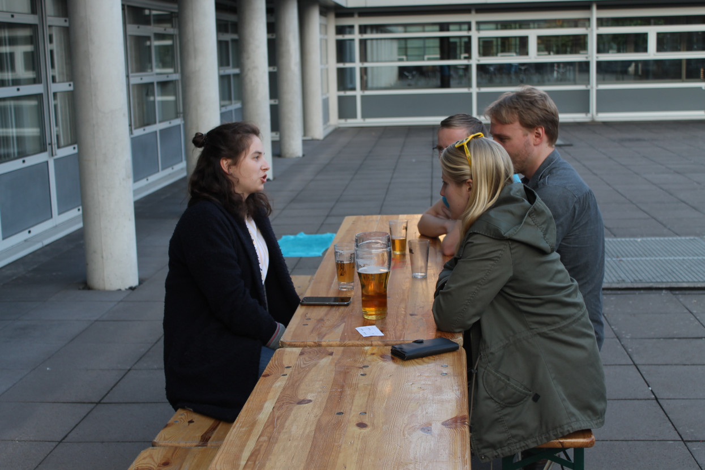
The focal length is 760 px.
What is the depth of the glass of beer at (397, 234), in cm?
362.7
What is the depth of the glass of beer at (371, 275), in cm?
257.4
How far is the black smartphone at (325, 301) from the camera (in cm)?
284.2
